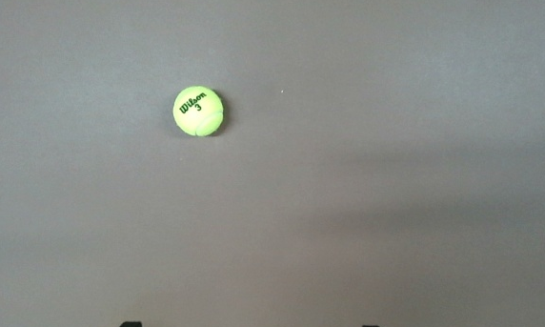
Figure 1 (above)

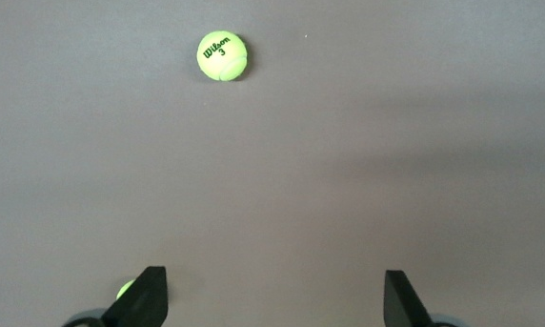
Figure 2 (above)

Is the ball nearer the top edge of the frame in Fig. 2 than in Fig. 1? yes
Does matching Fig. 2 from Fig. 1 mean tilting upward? no
